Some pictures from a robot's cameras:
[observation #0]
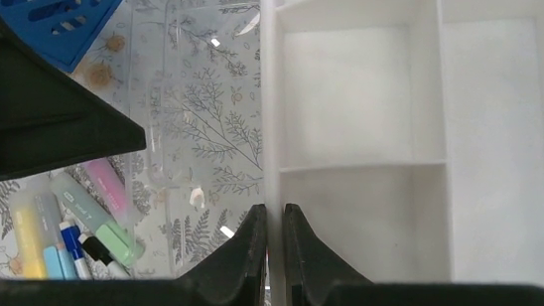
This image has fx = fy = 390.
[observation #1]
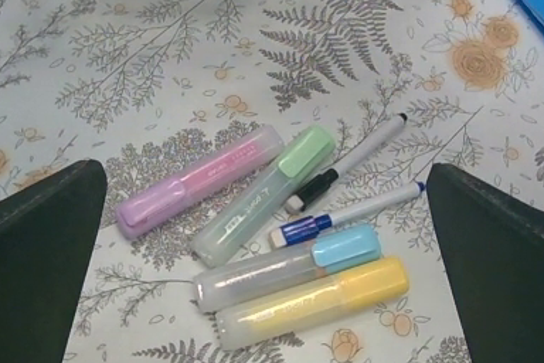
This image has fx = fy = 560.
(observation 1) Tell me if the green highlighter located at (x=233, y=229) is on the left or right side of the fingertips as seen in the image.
left

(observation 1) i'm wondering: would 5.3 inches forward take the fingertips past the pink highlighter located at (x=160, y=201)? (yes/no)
Yes

